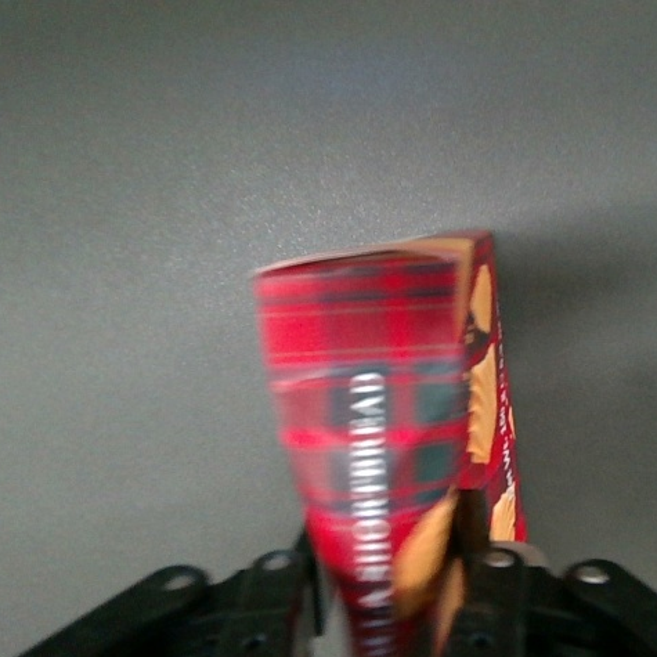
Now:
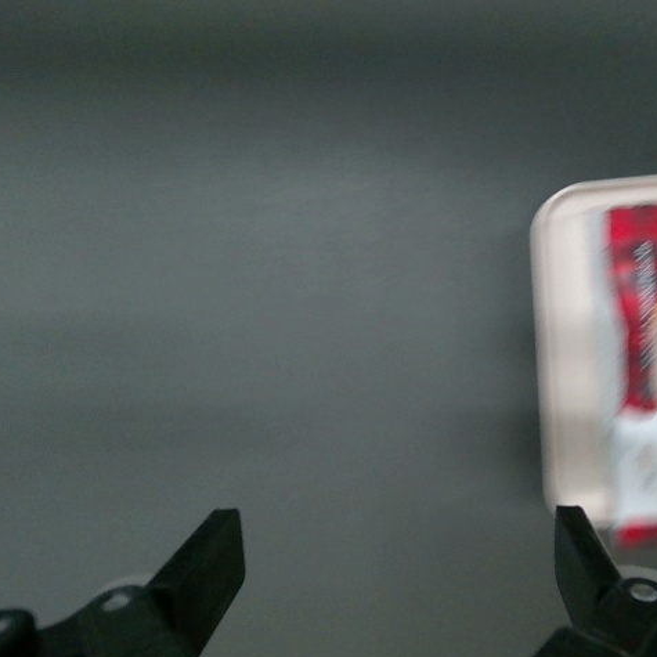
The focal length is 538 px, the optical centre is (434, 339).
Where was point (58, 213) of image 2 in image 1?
[2, 371]
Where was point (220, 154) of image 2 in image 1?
[309, 163]
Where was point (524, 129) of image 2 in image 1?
out of view
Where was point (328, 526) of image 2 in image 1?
out of view
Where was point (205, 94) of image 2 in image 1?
[248, 48]
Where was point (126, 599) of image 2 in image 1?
on the gripper
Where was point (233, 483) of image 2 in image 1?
out of view
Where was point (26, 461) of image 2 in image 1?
out of view
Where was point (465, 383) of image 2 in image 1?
out of view
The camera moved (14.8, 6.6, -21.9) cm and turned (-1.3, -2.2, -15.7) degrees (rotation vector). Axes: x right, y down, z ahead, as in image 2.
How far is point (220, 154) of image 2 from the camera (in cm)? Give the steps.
In image 1: (309, 163)
Lens distortion: small
Without the rotation = (309, 163) rotated by (1.3, 2.2, 15.7) degrees = (383, 126)
Shift in x = 383 − 220 = 163 px
Pixels from centre = 383 − 434 = -51 px
Depth = (focal length × move right − pixels from centre × move ahead) / shift = (538 × 14.8 − (-51) × (-21.9)) / 163 = (7962.4 − 1116.9) / 163 = 6845.5 / 163 = 42.0 cm
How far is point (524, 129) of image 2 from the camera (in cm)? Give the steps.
In image 1: out of view, so can't triangulate
Depth ≈ 38.9 cm
